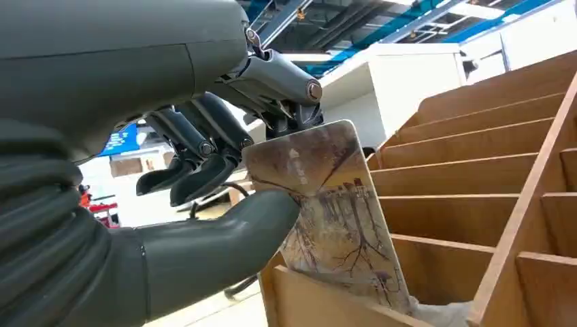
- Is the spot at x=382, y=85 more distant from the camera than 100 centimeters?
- No.
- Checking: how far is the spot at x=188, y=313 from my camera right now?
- 27.4 centimeters.
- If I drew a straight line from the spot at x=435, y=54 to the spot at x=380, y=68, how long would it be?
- 12.7 centimeters.
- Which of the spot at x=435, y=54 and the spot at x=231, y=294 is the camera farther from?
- The spot at x=435, y=54.
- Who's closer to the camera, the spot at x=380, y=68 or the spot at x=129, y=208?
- The spot at x=380, y=68.
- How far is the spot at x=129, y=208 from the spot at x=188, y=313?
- 136.1 centimeters.
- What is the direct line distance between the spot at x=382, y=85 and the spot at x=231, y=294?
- 32.2 centimeters.
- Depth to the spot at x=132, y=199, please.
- 144.4 centimeters.
